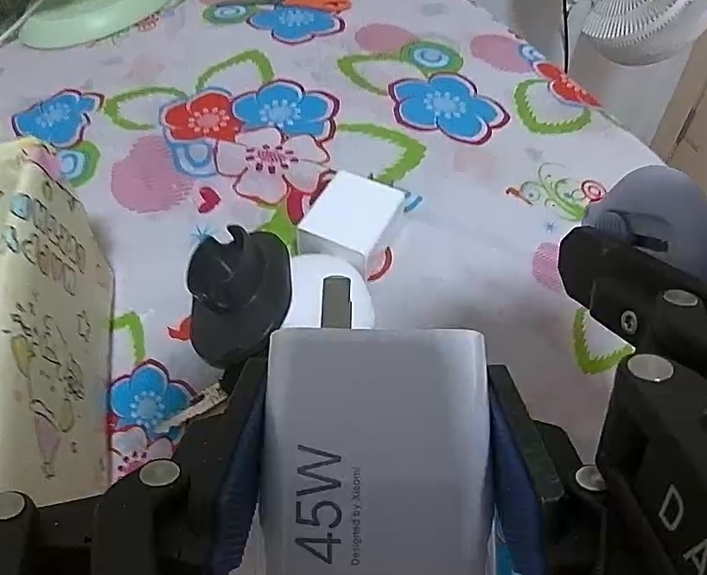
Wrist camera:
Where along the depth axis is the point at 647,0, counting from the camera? Roughly 0.574 meters
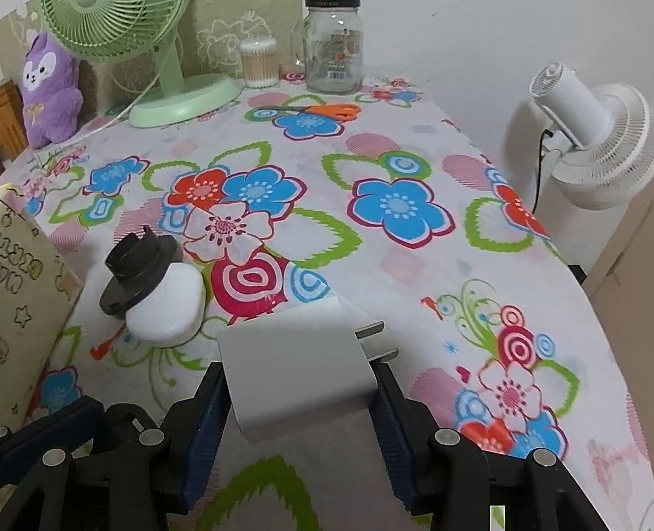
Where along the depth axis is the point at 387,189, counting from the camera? Roughly 0.271 meters
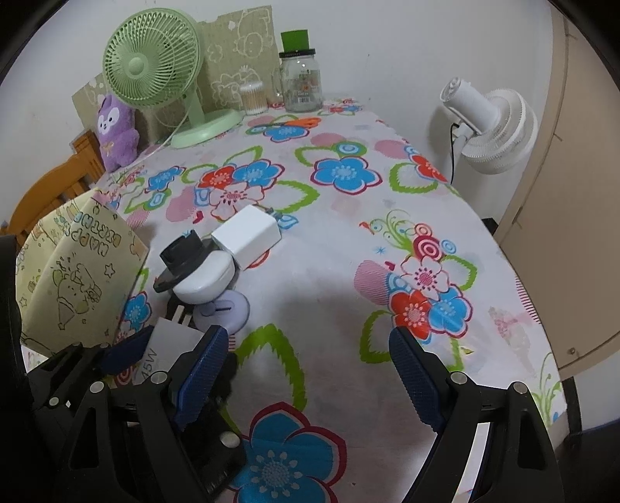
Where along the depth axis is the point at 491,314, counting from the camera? Roughly 0.143 meters
